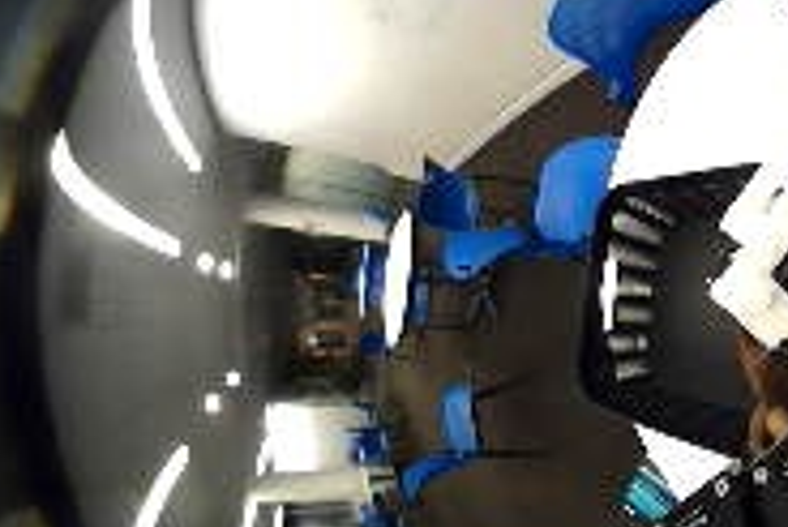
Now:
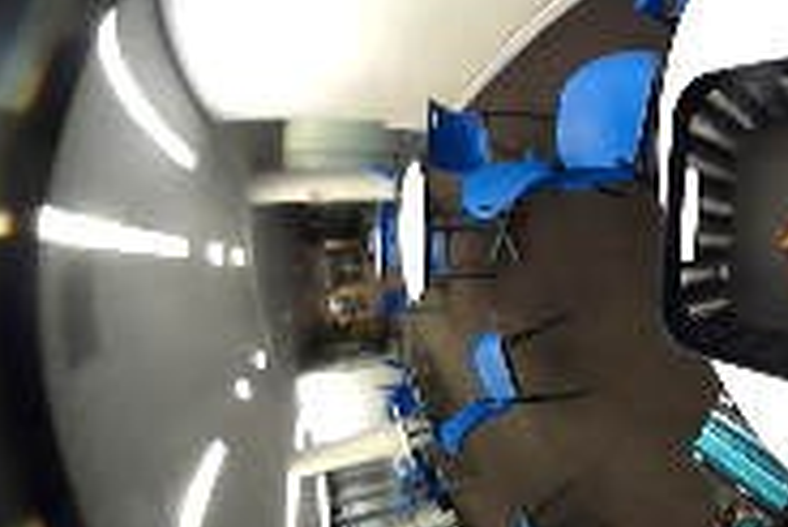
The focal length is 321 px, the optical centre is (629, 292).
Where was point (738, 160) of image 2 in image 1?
[665, 252]
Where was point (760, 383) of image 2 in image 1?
[673, 447]
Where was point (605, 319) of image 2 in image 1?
[572, 381]
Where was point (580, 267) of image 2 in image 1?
[551, 330]
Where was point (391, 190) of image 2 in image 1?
[383, 234]
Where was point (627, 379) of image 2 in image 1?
[589, 442]
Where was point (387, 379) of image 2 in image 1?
[355, 420]
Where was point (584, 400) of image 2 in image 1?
[546, 461]
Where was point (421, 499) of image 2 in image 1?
out of view
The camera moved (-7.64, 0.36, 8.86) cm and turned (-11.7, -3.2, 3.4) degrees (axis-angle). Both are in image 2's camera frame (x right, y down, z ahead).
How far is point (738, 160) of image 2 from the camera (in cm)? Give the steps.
Match in image 1: (665, 252)
Lens distortion: too large to triangulate
Depth: about 40.2 cm
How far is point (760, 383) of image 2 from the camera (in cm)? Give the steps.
Match in image 1: (673, 447)
Lens distortion: too large to triangulate
Depth: about 41.2 cm
